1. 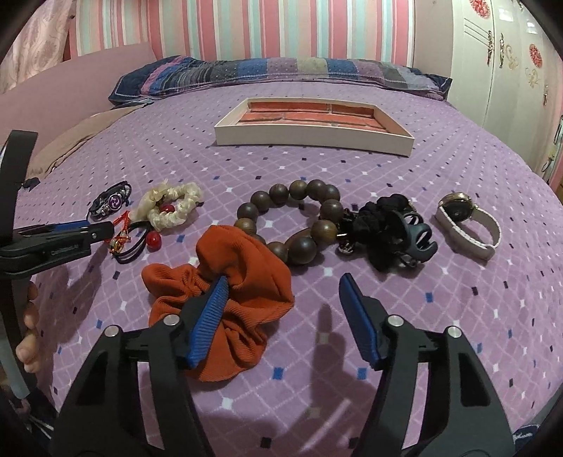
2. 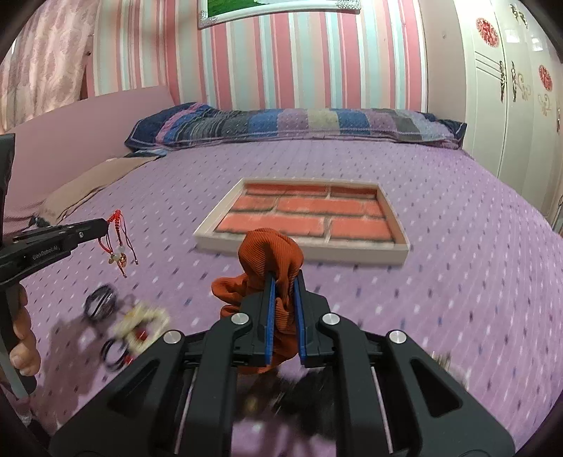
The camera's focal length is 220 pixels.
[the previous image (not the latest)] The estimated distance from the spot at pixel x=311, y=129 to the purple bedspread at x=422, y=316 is 28.7 cm.
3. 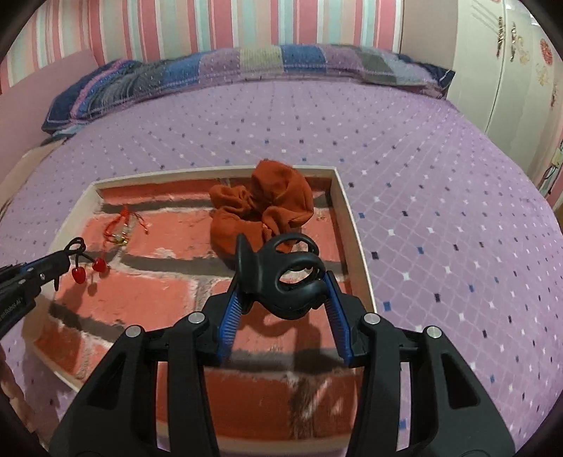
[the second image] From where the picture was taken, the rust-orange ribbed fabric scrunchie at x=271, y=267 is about 10.5 cm away.
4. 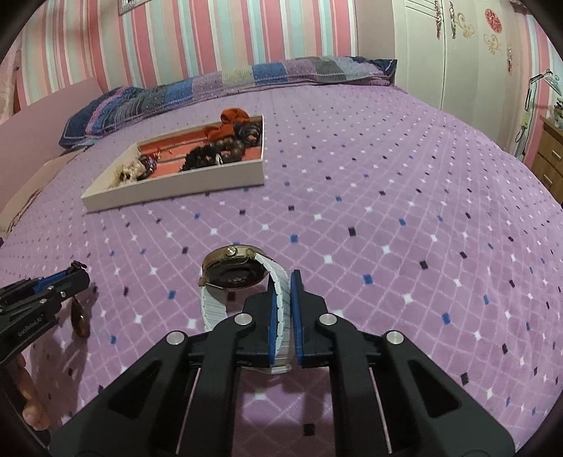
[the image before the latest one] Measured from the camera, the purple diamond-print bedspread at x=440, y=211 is 22.1 cm away.
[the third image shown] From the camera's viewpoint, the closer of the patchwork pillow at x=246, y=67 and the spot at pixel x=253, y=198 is the spot at pixel x=253, y=198.
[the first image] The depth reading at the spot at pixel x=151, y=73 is 105.6 cm.
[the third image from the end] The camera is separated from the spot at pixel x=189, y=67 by 148.3 cm.
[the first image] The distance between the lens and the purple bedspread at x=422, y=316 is 12.2 cm.
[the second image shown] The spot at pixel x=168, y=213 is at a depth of 48.1 cm.
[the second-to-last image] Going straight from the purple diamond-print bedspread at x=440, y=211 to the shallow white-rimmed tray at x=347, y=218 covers 14.9 cm.
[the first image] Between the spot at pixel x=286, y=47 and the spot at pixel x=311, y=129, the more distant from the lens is the spot at pixel x=286, y=47.
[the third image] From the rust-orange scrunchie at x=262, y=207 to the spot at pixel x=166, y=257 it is 10.4 cm.
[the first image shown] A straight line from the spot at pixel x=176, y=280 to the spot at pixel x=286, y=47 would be 188.1 cm long.
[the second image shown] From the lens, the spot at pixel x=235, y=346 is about 6.4 cm away.
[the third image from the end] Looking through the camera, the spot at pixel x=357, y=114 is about 104.9 cm away.
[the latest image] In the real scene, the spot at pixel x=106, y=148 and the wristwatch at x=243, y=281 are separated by 94.6 cm, point to point.
